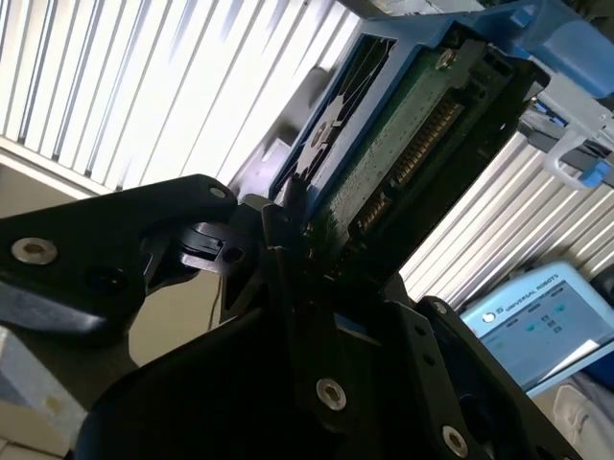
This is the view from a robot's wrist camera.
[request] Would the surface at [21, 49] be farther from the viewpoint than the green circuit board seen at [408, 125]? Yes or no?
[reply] yes
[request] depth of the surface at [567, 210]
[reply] 49.4 cm
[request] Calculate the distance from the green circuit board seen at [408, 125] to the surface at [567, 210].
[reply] 50.7 cm
